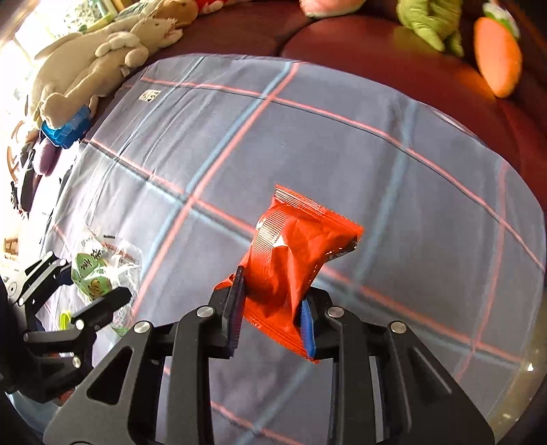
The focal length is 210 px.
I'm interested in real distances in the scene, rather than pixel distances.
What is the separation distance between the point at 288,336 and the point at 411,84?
49.4 centimetres

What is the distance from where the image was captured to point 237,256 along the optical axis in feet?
0.560

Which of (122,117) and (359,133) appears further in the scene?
(122,117)

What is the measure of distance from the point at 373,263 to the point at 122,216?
0.265 m

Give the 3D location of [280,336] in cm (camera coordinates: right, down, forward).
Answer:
(0.6, 6.5, 10.6)

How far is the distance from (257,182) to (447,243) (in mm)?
193

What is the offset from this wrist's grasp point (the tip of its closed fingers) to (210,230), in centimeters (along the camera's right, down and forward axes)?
(-5.4, -2.9, 5.1)

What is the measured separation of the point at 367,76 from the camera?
0.311 meters

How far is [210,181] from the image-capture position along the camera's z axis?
0.195 meters

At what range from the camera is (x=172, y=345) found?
0.064 meters

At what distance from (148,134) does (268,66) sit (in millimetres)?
191

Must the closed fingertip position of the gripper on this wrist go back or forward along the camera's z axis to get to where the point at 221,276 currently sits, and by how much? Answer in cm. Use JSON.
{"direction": "forward", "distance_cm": 3.8}

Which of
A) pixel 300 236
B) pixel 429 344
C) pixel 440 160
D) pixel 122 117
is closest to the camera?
pixel 300 236

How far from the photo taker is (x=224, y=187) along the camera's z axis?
0.625 feet

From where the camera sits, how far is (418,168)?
0.555ft

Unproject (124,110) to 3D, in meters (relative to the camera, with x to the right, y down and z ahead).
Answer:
(-0.258, -0.198, 0.265)

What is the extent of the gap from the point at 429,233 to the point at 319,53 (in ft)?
1.408

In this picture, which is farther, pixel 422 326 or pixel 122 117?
pixel 122 117

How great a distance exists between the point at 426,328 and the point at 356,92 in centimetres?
26.3

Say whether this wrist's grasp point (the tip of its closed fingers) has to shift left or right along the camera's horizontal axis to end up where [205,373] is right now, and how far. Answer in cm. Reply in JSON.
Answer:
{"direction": "left", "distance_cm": 2.2}

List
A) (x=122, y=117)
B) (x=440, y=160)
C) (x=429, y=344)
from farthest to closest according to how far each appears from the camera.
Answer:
(x=122, y=117)
(x=440, y=160)
(x=429, y=344)

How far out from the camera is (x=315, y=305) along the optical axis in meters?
0.087

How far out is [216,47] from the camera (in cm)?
36.1

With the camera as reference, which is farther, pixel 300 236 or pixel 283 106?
pixel 283 106

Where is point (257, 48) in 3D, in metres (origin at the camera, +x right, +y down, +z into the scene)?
(-0.030, -0.407, 0.367)

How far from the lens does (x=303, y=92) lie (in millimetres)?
214

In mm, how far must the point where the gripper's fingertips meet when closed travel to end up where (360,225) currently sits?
88
